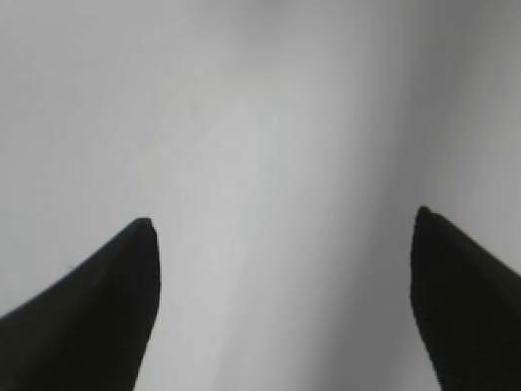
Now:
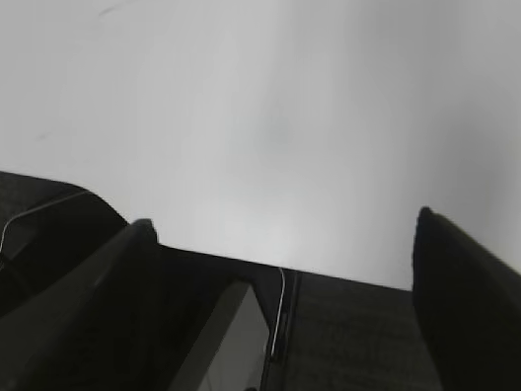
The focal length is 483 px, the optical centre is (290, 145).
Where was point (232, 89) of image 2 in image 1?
[166, 384]
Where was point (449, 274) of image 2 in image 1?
on the gripper
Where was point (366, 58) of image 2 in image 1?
[283, 367]
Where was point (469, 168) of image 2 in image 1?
out of view
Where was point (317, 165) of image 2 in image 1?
out of view
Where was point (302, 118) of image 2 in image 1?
out of view
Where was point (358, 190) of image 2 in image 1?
out of view
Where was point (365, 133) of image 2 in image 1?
out of view
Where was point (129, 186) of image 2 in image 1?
out of view
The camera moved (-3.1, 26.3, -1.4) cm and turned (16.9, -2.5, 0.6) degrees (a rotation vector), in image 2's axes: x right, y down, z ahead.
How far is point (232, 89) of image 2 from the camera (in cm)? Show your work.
In image 1: (166, 384)
Lens distortion: small
Without the rotation = (166, 384) rotated by (-16.9, 2.5, -0.6) degrees = (167, 596)
Parallax in y = 596 - 89 = 507 px
Pixels from centre = 596 - 145 = 451 px
Depth = (focal length * move down - pixels from centre * move ahead) / parallax = (483 * 26.3 - 451 * (-1.4)) / 507 = (12702.9 - (-631.4)) / 507 = 13334.3 / 507 = 26.3 cm
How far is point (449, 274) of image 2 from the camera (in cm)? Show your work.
In image 1: it moves with the camera, so can't triangulate
Depth: about 9.8 cm
